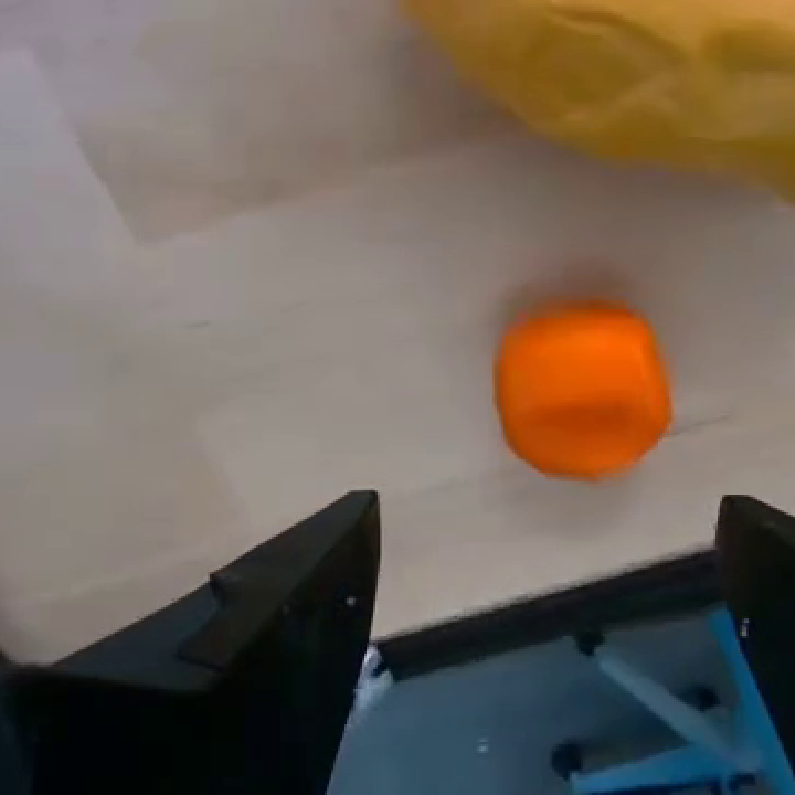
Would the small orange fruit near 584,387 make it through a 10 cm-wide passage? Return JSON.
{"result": true}
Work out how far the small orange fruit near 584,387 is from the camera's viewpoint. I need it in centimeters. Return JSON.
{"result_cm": 16.5}
